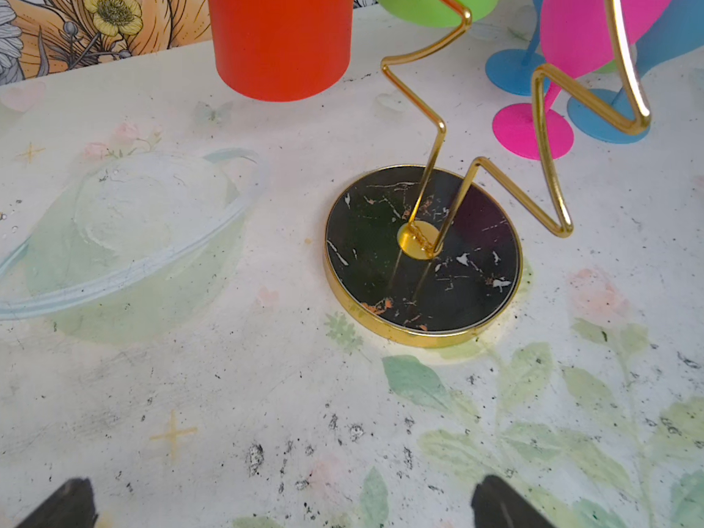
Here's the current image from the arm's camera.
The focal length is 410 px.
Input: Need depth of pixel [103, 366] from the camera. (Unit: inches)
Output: 11.2 in
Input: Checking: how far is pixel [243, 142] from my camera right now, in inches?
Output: 16.2 in
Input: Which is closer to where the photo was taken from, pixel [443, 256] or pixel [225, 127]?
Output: pixel [443, 256]
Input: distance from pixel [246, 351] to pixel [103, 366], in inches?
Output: 4.3 in
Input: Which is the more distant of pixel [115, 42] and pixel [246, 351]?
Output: pixel [115, 42]
